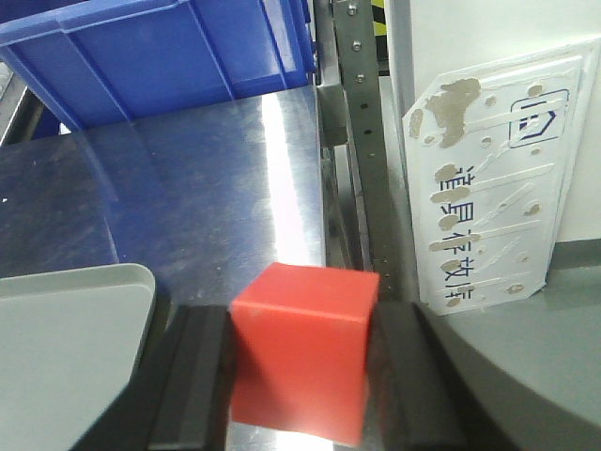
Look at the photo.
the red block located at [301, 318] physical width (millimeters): 31
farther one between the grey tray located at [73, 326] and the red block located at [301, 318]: grey tray
